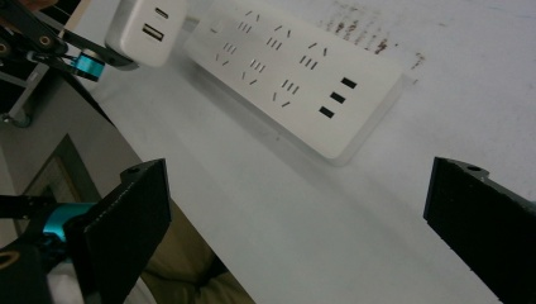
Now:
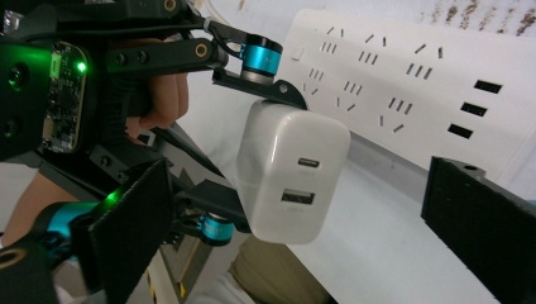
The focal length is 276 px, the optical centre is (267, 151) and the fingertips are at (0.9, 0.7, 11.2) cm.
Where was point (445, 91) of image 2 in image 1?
[322, 81]
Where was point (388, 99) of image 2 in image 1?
[283, 80]
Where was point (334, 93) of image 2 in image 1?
[241, 67]
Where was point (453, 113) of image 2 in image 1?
[324, 98]
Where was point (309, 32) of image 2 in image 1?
[230, 9]
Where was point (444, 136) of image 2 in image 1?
[315, 114]
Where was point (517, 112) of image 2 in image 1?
[362, 104]
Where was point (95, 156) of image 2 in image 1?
out of view
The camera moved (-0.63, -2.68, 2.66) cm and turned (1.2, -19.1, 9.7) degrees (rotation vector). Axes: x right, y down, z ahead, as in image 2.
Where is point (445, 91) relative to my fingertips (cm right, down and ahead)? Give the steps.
Same point in image 1: (322, 81)
Lens distortion: small
Corrected for the turn = (322, 81) rotated by (-1.2, 19.1, -9.7) degrees = (413, 61)
Parallax in x = 413 - 445 = -32 px
Pixels from centre = 413 - 267 = 146 px
Depth = (focal length * move right - pixels from centre * move ahead) / parallax = (276 * (-0.63) - 146 * 2.66) / (-32) = (-173.88 - 388.36) / (-32) = -562.24 / (-32) = 17.6 cm
Right of the camera ~ 11.5 cm
Down from the camera ~ -3.8 cm
From the fingertips = (right, down, depth) - fingertips = (11.5, -3.8, 17.6) - (0.9, 0.7, 11.2) = (10.6, -4.5, 6.4) cm
Between the fingers? no
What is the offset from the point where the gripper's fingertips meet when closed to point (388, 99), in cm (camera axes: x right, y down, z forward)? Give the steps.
Same point in image 1: (283, 80)
Lens distortion: small
Corrected for the turn = (283, 80) rotated by (-1.2, 19.1, -9.7) degrees = (367, 71)
Parallax in y = 71 - 99 = -28 px
Pixels from centre = 71 - 151 = -80 px
Depth = (focal length * move down - pixels from centre * move ahead) / parallax = (276 * (-2.68) - (-80) * 2.66) / (-28) = (-739.68 - (-212.8)) / (-28) = -526.88 / (-28) = 18.8 cm
Right of the camera = (x - centre x) * depth / focal length = (388 - 267) * 18.8 / 276 = 8.2 cm
Down from the camera = (y - centre y) * depth / focal length = (99 - 151) * 18.8 / 276 = -3.5 cm
From the fingertips = (right, down, depth) - fingertips = (8.2, -3.5, 18.8) - (0.9, 0.7, 11.2) = (7.3, -4.2, 7.6) cm
Between the fingers? no
